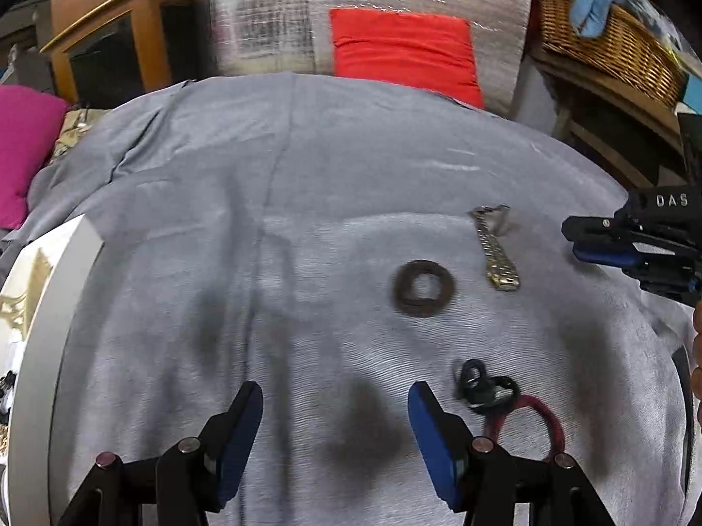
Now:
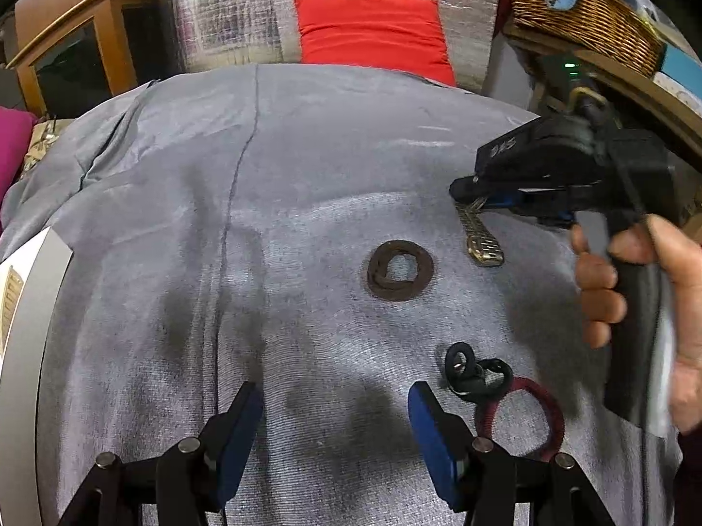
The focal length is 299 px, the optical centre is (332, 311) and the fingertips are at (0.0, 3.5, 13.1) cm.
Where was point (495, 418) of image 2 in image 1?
[502, 431]
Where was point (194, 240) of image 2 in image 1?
[228, 242]
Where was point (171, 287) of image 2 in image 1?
[205, 286]
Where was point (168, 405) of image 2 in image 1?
[198, 396]
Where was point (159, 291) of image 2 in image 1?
[192, 288]
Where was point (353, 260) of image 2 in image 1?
[380, 275]
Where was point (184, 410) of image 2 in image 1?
[213, 402]
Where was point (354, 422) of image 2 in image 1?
[372, 425]
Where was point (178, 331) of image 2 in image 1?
[211, 328]
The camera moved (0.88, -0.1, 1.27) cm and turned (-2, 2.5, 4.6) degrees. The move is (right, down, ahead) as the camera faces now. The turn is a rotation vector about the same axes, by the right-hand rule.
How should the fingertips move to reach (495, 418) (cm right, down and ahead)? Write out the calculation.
In image 1: (502, 431)
Lens distortion: too large to triangulate
Estimated depth ~ 13.2 cm
Right of the camera ~ 8.5 cm
Down from the camera ~ 5.6 cm
From the fingertips = (right, down, depth) - fingertips = (8.5, 5.6, 13.2) - (0.0, 3.5, 13.1) = (8.5, 2.1, 0.1) cm
If I closed now, would that point be between the fingertips? no
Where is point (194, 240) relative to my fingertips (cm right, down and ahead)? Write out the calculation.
In image 1: (228, 242)
Lens distortion: too large to triangulate
Estimated depth ~ 20.5 cm
Right of the camera ~ -10.5 cm
Down from the camera ~ -5.4 cm
From the fingertips = (right, down, depth) - fingertips = (-10.5, -5.4, 20.5) - (0.0, 3.5, 13.1) = (-10.5, -8.9, 7.4) cm
If I closed now, would that point be between the fingertips? no
